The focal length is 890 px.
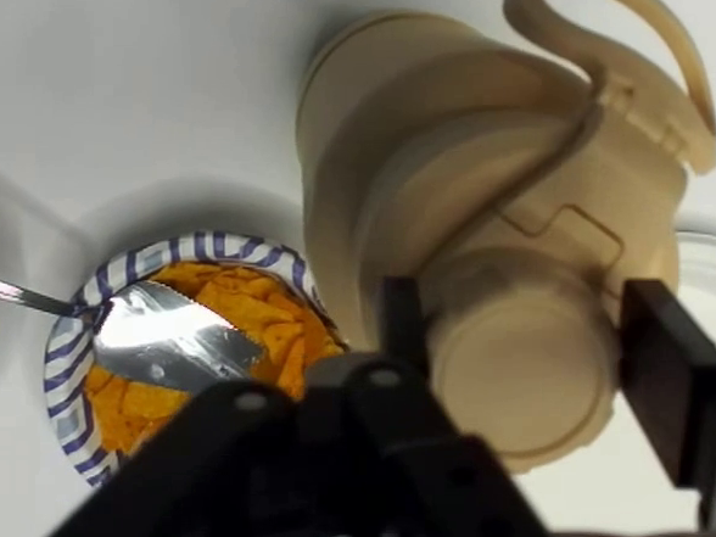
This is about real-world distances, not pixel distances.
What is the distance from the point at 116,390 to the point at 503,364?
29.6 centimetres

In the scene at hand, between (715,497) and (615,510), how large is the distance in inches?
15.34

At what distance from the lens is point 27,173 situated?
1.344 feet

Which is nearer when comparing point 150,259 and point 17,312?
point 150,259

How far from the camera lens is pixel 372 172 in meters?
0.221

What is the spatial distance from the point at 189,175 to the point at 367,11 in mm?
111

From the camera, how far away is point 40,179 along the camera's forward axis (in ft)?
1.350

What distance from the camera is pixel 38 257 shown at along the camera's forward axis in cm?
42.3

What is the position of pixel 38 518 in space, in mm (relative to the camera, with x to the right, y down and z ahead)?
(-167, 130, 470)

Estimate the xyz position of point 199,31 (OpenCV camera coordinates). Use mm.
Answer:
(-71, -106, 393)

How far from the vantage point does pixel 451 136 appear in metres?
0.201

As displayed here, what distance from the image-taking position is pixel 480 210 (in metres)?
0.188

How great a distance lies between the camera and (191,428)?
0.370 feet

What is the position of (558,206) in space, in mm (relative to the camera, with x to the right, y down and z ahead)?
(41, -13, 181)

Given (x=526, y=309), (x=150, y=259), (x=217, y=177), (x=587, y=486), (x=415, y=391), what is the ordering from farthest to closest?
1. (x=587, y=486)
2. (x=217, y=177)
3. (x=150, y=259)
4. (x=526, y=309)
5. (x=415, y=391)

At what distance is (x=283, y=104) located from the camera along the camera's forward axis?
40.6cm

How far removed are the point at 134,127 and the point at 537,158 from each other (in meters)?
0.262

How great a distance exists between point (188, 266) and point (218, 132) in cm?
6.3

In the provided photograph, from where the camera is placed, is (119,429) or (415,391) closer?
(415,391)

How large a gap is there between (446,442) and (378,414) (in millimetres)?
15

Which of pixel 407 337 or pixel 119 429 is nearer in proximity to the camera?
pixel 407 337

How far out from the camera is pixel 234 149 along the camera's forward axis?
41.2cm

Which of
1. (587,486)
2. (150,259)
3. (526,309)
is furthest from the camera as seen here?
(587,486)
